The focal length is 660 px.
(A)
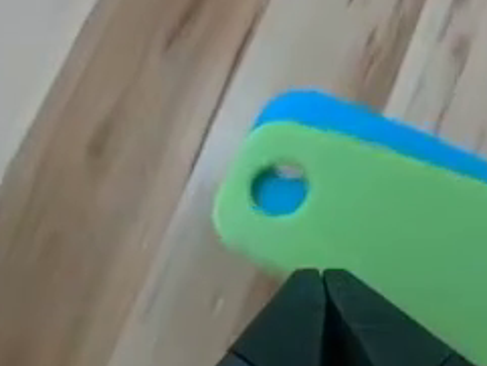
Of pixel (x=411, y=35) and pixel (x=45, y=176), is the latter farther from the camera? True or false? false
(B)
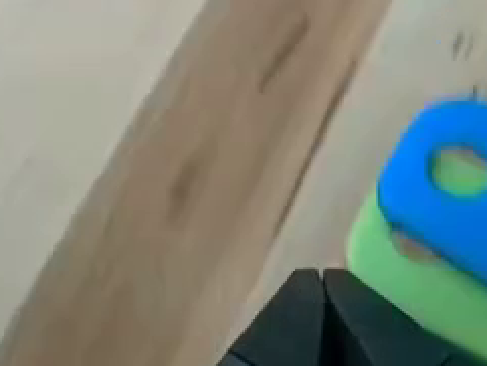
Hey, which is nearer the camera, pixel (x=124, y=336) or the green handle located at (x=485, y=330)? The green handle located at (x=485, y=330), it seems.
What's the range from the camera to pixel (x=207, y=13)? It's 17.3 centimeters away.
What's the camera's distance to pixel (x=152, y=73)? 16.5 centimeters or so.
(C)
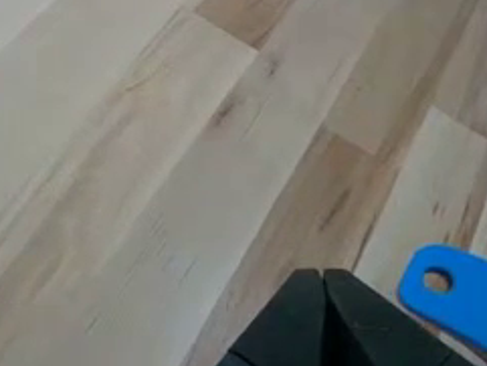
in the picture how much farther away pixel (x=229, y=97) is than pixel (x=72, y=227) 5.1 centimeters behind.
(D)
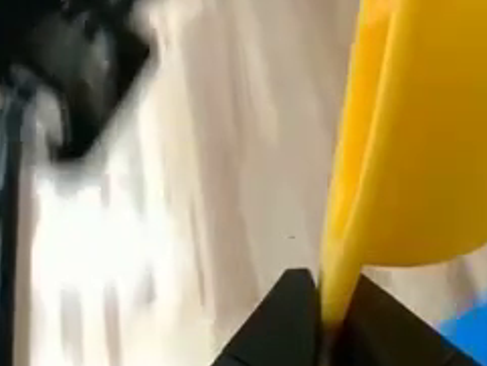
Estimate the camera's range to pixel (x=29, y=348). Looks like 58.4 centimeters.
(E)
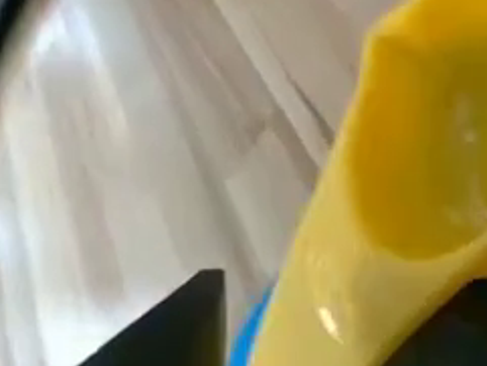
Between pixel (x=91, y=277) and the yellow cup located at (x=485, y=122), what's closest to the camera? Pretty sure it's the yellow cup located at (x=485, y=122).
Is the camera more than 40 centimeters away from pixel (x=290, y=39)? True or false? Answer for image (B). false
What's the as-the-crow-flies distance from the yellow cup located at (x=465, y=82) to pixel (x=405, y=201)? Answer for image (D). Around 1.7 centimeters.
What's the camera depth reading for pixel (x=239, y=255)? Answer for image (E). Close to 27.4 centimeters.
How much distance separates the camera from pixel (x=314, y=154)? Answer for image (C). 30.3 centimeters.
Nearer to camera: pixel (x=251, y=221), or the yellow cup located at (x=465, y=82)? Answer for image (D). Closer: the yellow cup located at (x=465, y=82)
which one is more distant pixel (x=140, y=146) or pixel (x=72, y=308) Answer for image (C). Pixel (x=140, y=146), it's more distant.
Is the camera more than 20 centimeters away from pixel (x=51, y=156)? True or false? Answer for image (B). false
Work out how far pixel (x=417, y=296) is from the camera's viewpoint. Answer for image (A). The camera is 12.3 centimeters from pixel (x=417, y=296).
